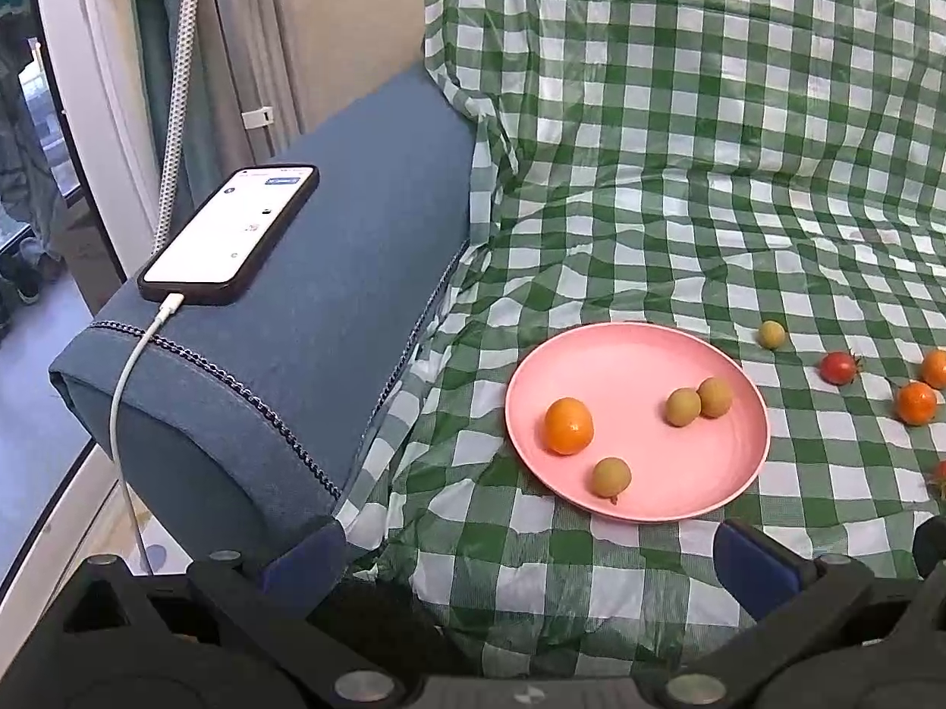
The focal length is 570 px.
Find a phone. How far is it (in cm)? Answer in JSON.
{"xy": [231, 233], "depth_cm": 32.3}
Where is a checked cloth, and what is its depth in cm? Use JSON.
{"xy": [814, 145], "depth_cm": 65.3}
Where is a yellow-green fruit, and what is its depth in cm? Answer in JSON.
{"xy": [772, 334], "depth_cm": 50.4}
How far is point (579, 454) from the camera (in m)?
0.410
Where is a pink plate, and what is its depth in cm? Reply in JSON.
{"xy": [624, 357], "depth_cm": 48.1}
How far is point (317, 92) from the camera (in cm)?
97.8
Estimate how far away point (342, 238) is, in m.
0.378
